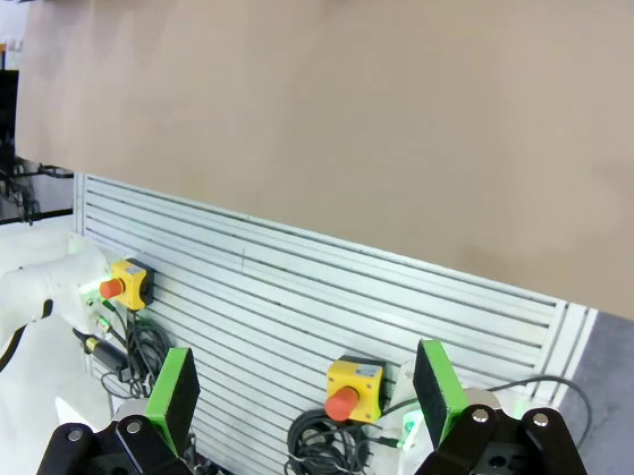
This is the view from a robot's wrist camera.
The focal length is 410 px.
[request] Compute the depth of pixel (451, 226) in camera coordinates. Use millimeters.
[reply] 377
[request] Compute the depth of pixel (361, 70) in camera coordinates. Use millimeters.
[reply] 388
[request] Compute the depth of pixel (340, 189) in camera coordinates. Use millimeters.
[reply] 422
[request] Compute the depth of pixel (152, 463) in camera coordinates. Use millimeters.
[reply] 79
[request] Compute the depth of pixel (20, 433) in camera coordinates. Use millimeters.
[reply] 1249
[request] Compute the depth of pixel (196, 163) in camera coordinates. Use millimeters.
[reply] 502
